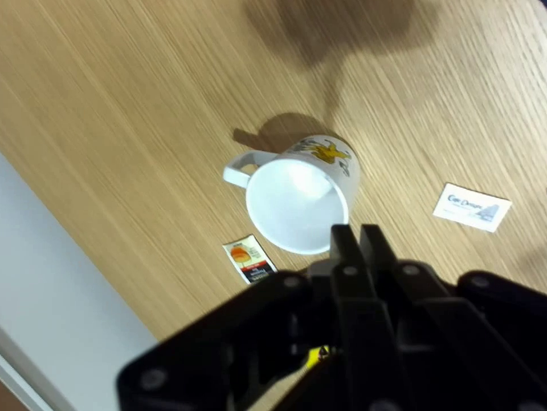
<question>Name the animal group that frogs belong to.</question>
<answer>Frogs are amphibians.</answer>
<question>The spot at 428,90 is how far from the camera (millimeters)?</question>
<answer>354 millimeters</answer>
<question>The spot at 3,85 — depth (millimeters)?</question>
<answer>569 millimeters</answer>
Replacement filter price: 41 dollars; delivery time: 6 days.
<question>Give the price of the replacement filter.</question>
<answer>41 dollars</answer>
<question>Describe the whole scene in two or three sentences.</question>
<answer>A white mug with a yellow cartoon-like design lies on a light wood-grain surface. A small colorful packet sits near it, and a white packet with blue markings lies off to the right. A black gripper reaches in from the bottom of the view.</answer>
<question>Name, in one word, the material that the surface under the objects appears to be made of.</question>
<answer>Wood</answer>
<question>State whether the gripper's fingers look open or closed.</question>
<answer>The gripper looks closed, with its two dark fingers close together.</answer>
